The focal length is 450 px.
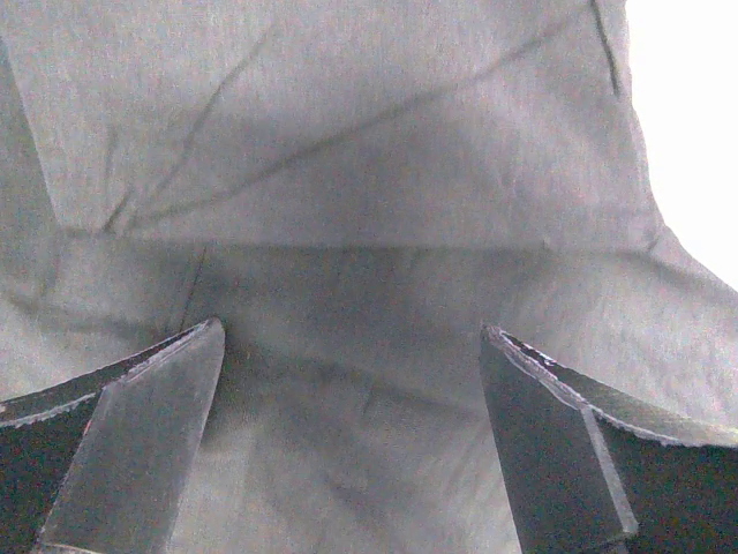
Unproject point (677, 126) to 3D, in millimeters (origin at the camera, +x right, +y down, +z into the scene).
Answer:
(111, -55, 160)

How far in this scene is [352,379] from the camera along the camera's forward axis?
0.163 meters

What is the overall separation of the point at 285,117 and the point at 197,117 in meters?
0.024

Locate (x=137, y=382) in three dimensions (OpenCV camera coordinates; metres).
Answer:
(-0.049, 0.022, 0.095)

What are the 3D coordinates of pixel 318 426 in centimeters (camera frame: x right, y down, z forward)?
(-1.8, 5.4, 16.6)

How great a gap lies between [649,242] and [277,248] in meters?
0.133

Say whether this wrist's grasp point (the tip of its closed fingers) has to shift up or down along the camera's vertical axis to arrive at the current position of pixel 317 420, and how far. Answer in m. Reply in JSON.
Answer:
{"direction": "down", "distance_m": 0.034}

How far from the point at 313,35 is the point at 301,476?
0.151m

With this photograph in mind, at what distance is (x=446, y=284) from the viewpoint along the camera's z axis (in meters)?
0.159

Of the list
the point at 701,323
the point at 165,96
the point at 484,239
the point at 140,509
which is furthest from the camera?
the point at 701,323

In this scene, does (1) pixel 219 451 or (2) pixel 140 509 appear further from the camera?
(1) pixel 219 451

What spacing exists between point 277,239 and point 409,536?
0.132 metres

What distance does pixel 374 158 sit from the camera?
0.143 m

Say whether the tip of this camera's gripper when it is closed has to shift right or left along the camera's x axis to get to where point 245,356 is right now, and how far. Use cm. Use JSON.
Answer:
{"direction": "left", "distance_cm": 3.5}

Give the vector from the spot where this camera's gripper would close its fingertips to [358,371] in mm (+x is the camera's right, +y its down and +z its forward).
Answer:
(3, 15, 13)

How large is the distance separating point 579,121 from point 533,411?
10.4 cm

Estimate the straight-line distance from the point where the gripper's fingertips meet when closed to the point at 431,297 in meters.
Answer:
0.033

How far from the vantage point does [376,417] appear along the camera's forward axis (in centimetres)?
17.0

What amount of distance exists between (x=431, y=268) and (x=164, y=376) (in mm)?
91

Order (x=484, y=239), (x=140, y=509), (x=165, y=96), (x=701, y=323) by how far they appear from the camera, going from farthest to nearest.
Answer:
(x=701, y=323), (x=484, y=239), (x=165, y=96), (x=140, y=509)

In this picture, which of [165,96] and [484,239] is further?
[484,239]

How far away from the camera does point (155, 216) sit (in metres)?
0.133

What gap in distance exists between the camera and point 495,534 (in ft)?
0.615

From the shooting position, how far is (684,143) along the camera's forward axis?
0.162 metres

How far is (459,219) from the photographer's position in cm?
15.3

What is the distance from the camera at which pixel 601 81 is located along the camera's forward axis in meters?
0.149

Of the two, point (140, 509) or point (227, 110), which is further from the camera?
point (227, 110)
